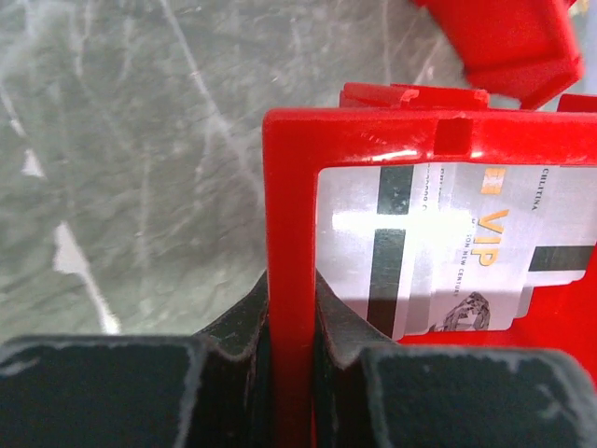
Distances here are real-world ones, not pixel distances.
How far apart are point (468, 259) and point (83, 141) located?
0.558ft

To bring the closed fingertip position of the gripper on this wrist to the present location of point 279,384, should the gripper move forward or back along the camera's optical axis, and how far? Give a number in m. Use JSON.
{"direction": "back", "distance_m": 0.059}

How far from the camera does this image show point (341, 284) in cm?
15.4

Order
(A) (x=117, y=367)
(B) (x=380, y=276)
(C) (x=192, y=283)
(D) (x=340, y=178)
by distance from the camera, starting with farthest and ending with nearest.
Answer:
(C) (x=192, y=283) > (B) (x=380, y=276) > (D) (x=340, y=178) > (A) (x=117, y=367)

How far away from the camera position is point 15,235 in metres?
0.136

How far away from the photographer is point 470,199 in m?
0.149

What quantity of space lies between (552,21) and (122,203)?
26.6cm

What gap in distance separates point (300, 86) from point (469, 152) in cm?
14.8

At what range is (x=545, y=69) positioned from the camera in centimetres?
25.6

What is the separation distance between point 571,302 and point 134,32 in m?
0.233

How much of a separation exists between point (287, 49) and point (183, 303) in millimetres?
144

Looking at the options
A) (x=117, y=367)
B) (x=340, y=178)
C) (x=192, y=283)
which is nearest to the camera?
(x=117, y=367)

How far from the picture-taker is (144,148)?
15.9 centimetres

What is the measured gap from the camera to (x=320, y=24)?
8.19 inches

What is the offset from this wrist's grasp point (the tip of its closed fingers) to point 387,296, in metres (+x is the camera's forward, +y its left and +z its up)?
(0.012, -0.038, -0.012)

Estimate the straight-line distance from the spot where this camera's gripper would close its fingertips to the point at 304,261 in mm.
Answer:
71

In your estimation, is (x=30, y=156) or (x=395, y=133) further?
(x=30, y=156)

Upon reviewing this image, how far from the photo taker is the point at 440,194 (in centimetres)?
14.6

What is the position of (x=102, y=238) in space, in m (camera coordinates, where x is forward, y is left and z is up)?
(0.154, 0.083, -0.005)

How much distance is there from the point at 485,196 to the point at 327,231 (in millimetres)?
68

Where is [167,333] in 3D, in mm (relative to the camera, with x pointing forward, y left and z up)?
(176, 63, -52)

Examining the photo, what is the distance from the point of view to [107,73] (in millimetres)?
147

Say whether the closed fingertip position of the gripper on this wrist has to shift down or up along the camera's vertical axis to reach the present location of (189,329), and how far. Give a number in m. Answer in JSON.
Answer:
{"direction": "down", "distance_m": 0.033}

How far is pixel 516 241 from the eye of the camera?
0.161 meters

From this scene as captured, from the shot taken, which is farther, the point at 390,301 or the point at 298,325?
the point at 390,301

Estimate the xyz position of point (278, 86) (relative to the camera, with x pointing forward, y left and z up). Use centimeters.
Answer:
(19.6, 1.0, 7.5)

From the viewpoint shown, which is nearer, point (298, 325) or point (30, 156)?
point (298, 325)
